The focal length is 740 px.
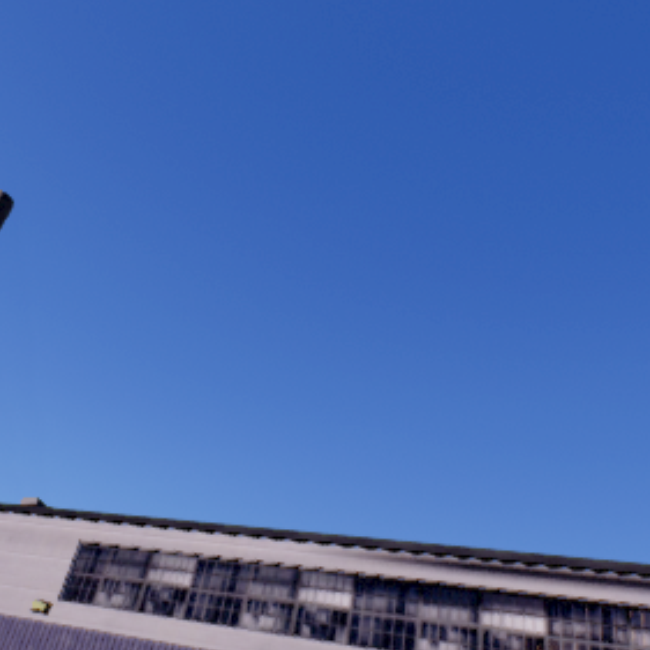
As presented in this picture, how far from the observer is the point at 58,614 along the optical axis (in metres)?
18.2

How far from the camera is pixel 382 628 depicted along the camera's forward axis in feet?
53.7

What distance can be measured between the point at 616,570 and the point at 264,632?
728cm

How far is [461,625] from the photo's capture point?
16040 mm

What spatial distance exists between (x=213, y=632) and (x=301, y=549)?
2.62m

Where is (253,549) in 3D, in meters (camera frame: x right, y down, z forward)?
(-1.87, 5.21, 17.93)

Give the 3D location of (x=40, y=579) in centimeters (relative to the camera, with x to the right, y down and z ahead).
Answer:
(-740, 644, 1887)

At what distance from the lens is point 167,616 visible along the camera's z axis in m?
17.6

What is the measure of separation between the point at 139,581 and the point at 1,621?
372 cm

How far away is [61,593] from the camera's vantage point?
1855 centimetres

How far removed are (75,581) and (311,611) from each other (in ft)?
20.4

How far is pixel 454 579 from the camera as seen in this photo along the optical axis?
16.5 meters

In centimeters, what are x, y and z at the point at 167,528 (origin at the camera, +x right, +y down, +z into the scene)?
(-412, 506, 1882)

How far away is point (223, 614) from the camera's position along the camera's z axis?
1735cm

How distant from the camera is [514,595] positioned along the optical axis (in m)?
16.1

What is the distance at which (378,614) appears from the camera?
16.6 meters
